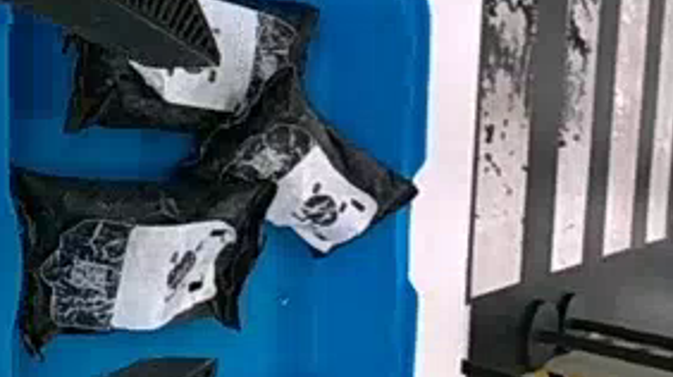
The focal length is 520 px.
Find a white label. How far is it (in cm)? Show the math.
Position in the image: (323, 208)
Opposite edges: (297, 232), (345, 179)
Size in pixels = sqrt((345 - 297)^2 + (232 - 179)^2) = 72 px
Actual size ≈ 4.4 cm
Depth = focal length * actual size / size in pixels = 520 * 4.4 / 72 = 31.8 cm
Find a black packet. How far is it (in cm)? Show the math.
Position in the image: (139, 249)
Opposite edges: (134, 329), (143, 181)
Size in pixels = sqrt((143 - 134)^2 + (329 - 181)^2) = 148 px
Actual size ≈ 7.3 cm
Depth = focal length * actual size / size in pixels = 520 * 7.3 / 148 = 25.6 cm
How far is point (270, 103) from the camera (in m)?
0.28
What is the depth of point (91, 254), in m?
0.24
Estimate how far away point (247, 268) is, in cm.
29.6
